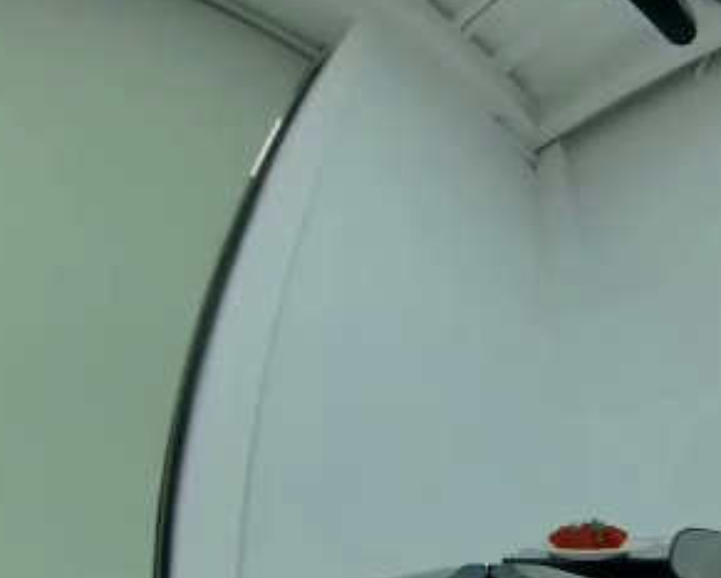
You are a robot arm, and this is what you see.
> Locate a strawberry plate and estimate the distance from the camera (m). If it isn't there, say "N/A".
column 588, row 539, 0.298m
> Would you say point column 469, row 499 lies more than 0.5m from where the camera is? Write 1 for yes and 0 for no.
1
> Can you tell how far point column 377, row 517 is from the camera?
0.641m
